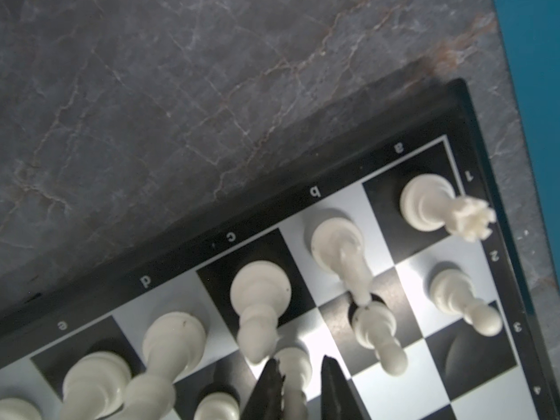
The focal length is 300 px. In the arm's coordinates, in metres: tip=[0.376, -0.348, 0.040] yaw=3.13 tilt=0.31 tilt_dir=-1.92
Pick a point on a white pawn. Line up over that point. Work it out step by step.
White pawn: pixel (297, 414)
Going straight down, the gripper lands at: (296, 344)
Error right in the picture ≈ -0.002 m
Error up in the picture ≈ -0.006 m
Picture right, in the arm's axes = (cos(yaw), sin(yaw)) = (cos(3.13), sin(3.13)) = (-1.000, 0.012)
Picture up, in the arm's axes = (-sin(yaw), cos(yaw)) = (-0.012, -1.000)
Move = error right * picture right + error up * picture up = -0.002 * (-1.000, 0.012) + (-0.006) * (-0.012, -1.000) = (0.002, 0.006) m
Goal = tip + move = (0.376, -0.348) + (0.002, 0.006) = (0.378, -0.342) m
Length of the move = sqrt(0.002^2 + 0.006^2) = 0.006 m
Lined up before moving (within 0.02 m)? 0.006 < 0.02, so yes
